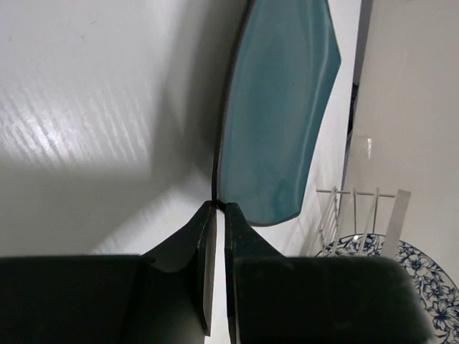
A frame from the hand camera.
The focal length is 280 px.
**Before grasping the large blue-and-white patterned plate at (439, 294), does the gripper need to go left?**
No

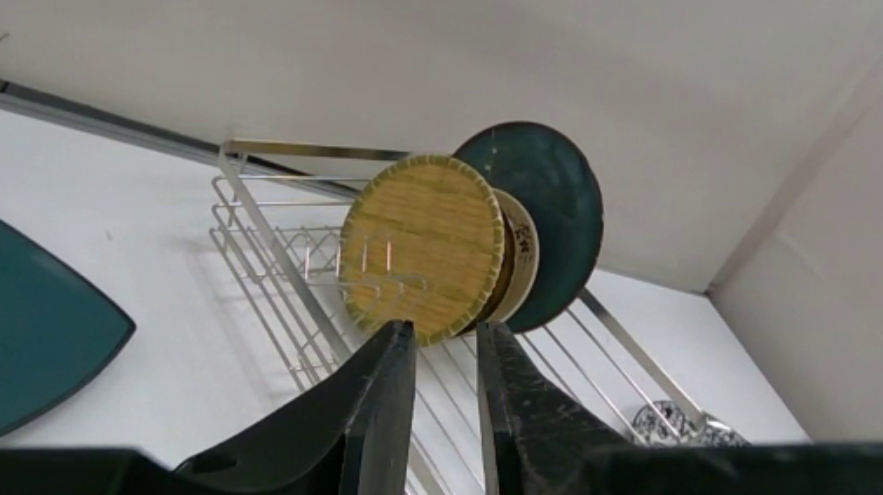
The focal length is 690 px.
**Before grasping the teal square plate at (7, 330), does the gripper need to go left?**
Yes

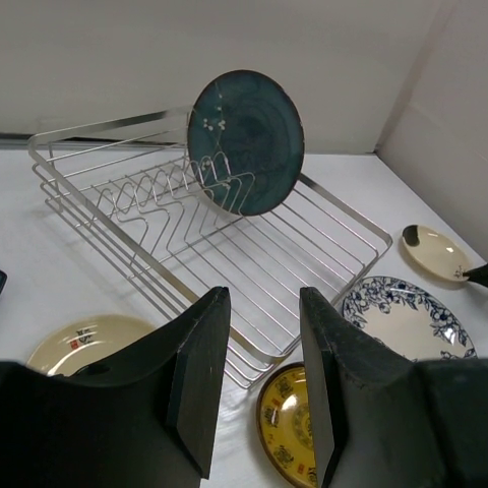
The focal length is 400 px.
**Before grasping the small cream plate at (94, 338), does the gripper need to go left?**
Yes

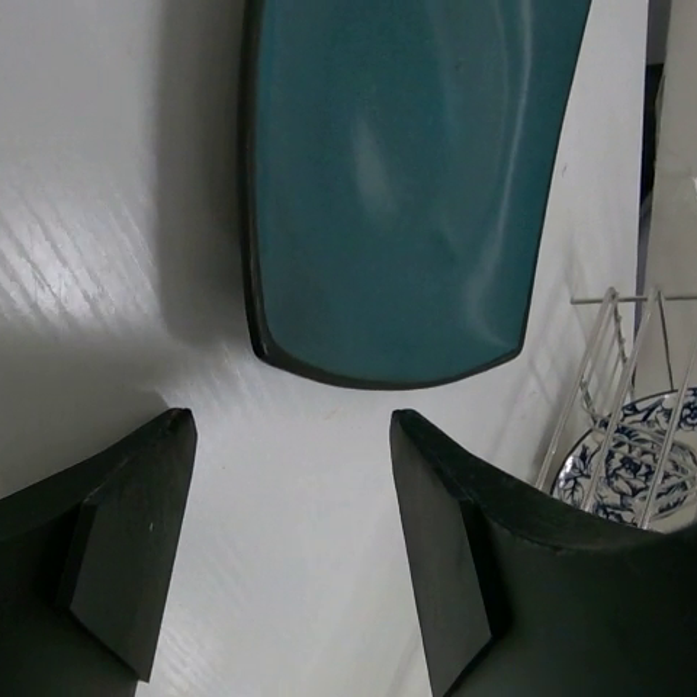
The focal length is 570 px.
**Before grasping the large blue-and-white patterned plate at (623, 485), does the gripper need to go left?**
No

